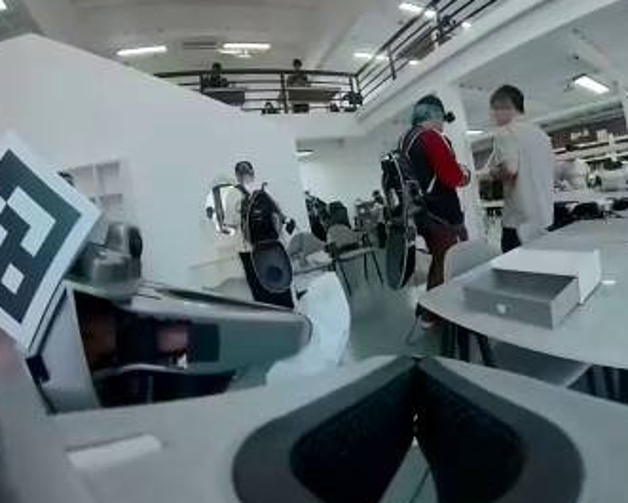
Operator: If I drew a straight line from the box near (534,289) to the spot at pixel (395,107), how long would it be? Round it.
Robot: about 4.2 m
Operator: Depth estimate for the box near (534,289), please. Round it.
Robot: about 0.5 m
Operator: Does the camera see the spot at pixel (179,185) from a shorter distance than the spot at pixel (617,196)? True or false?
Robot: false
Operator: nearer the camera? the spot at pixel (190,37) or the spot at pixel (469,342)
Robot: the spot at pixel (469,342)
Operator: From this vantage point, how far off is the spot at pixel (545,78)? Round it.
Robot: about 2.9 m
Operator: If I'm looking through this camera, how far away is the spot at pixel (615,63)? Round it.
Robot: about 2.0 m
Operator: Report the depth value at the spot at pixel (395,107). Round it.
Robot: about 4.0 m
